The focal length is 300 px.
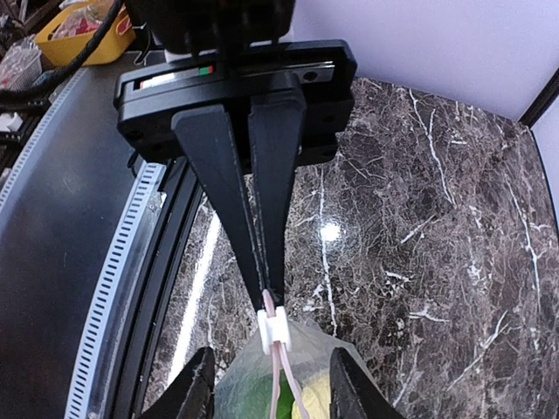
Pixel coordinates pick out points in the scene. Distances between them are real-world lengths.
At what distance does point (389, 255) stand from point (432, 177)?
0.175 meters

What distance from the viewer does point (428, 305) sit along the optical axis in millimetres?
385

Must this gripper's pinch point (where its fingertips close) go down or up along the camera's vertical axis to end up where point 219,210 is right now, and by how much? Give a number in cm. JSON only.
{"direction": "up", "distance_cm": 5.2}

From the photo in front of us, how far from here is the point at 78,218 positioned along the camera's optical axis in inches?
17.87

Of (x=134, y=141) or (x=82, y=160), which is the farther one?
(x=82, y=160)

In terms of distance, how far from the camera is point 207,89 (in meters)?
0.101

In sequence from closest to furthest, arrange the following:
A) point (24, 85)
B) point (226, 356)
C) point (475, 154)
point (226, 356) → point (475, 154) → point (24, 85)

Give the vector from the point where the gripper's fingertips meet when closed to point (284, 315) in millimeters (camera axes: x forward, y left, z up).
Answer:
(1, -4, 17)

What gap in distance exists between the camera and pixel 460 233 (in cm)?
43.1

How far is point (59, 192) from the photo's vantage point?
47.7cm

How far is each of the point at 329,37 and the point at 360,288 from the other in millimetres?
498

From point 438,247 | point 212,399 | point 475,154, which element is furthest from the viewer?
point 475,154

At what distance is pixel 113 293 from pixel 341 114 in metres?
0.417

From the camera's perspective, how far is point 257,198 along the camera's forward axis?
0.101 metres

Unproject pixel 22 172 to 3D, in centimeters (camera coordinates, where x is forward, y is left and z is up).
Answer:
(50.4, 55.6, 8.4)

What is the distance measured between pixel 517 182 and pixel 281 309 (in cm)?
63.6

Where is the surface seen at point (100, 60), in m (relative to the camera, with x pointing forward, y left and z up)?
(0.618, 0.439, 0.385)

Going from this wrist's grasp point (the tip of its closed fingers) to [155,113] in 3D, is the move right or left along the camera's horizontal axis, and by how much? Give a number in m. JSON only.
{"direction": "left", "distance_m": 0.042}

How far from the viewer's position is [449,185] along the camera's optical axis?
47.0 centimetres

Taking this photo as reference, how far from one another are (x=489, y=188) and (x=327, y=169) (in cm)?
32.6

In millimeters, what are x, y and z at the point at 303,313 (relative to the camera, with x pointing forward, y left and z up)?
(390, -44, -141)

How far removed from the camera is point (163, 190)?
475 millimetres

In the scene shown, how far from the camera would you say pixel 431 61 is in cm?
53.8

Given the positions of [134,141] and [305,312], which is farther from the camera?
[305,312]

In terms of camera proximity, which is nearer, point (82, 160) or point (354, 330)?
point (354, 330)

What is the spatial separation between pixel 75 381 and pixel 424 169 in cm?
68.1

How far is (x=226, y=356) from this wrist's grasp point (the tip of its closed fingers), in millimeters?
314
